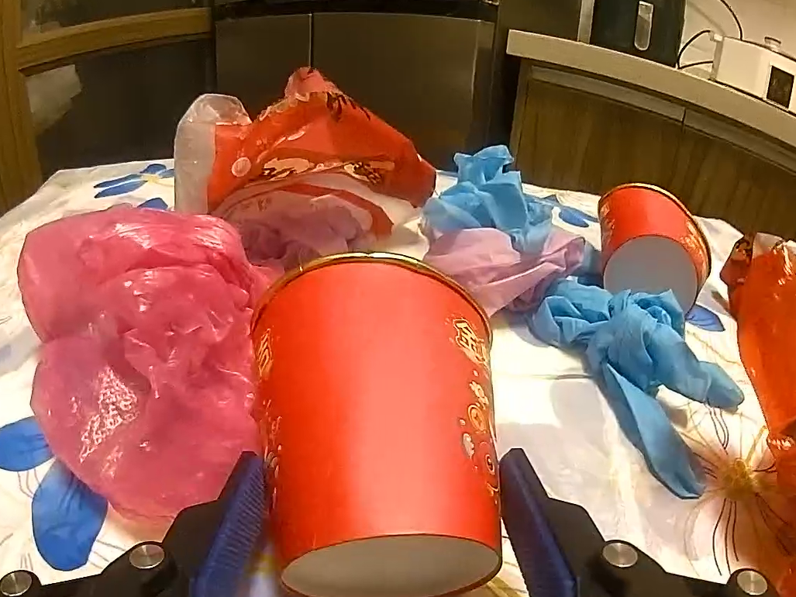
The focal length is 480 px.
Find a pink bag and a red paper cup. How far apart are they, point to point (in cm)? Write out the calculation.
Pink bag: at (137, 302), depth ≈ 11.9 cm
Red paper cup: at (370, 347), depth ≈ 11.6 cm
Difference across the image ≈ 6.5 cm
Depth difference = 11.9 - 11.6 = 0.3 cm
Total distance = √(difference across the image² + depth difference²) = √(6.5² + 0.3²) = 6.5 cm
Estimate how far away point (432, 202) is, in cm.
23.5
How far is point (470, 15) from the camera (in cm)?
64.4
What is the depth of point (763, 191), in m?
0.604
